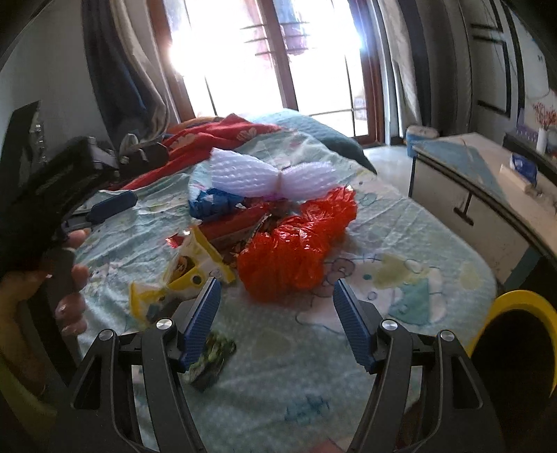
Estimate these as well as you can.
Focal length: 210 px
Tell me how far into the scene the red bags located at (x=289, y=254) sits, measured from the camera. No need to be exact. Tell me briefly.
Around 161 mm.
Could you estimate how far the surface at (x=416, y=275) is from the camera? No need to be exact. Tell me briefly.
Depth: 159 mm.
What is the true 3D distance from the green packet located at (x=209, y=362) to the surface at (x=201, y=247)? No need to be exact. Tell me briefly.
Looks like 112 mm.
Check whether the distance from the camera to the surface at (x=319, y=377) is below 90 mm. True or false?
false
